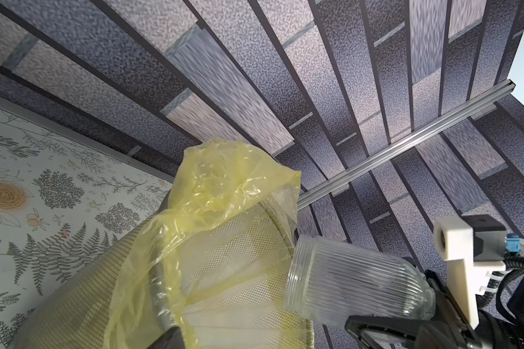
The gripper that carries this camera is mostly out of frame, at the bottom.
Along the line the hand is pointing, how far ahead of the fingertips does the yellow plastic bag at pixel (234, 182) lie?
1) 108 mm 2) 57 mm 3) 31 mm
1
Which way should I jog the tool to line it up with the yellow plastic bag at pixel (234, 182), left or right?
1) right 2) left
2
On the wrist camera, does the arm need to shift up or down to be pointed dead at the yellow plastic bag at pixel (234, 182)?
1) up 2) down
1
